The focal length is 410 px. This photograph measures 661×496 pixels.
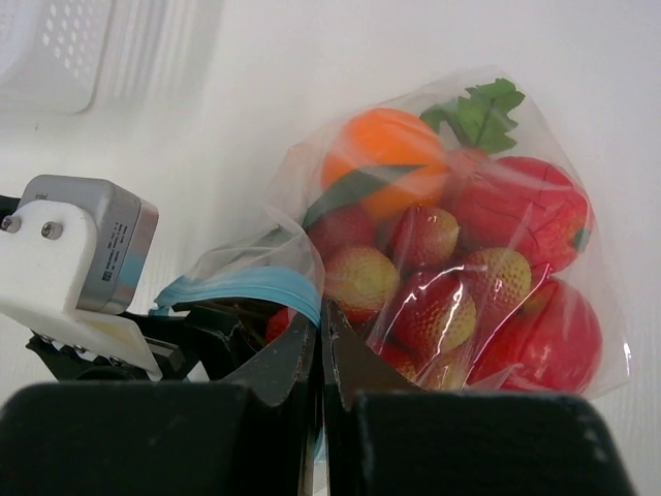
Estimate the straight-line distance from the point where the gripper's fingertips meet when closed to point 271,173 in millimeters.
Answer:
184

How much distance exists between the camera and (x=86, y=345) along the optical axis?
0.486 ft

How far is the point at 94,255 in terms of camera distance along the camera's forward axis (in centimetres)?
12.4

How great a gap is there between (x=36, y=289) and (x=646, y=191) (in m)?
0.350

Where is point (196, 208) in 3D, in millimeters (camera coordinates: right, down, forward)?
(-103, -33, 312)

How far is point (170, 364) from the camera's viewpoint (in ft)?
0.508

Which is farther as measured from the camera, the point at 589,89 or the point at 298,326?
the point at 589,89

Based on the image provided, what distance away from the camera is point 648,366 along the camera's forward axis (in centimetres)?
26.2

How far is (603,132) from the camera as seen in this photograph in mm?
287

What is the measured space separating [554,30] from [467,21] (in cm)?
6.4

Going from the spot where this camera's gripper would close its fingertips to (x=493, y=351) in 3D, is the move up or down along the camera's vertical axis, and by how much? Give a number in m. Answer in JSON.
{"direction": "down", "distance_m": 0.032}

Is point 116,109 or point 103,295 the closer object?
point 103,295

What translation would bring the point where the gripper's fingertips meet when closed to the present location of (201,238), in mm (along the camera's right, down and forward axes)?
(-94, -30, 159)

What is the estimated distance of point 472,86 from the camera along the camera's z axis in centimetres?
30.0

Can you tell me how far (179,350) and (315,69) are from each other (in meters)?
0.246

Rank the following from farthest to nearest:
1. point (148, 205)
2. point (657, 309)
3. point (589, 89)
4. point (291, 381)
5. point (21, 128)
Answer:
1. point (21, 128)
2. point (589, 89)
3. point (657, 309)
4. point (148, 205)
5. point (291, 381)

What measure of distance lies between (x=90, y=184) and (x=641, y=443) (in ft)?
1.107

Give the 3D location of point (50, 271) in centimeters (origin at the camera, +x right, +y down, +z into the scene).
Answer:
(-8.4, 0.6, 12.0)

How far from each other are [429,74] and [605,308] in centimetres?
20.8

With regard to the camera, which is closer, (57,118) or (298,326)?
(298,326)

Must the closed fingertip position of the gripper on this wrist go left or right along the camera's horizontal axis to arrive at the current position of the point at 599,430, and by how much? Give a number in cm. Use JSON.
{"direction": "right", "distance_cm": 2.5}

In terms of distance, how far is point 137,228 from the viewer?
0.137 meters

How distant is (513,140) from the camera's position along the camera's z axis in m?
0.284

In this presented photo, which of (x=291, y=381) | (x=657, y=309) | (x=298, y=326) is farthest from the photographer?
(x=657, y=309)

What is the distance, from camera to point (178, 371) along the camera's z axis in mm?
159

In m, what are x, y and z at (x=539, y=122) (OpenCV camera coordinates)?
(0.152, -0.094, 0.291)

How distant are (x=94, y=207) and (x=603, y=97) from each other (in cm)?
33.3
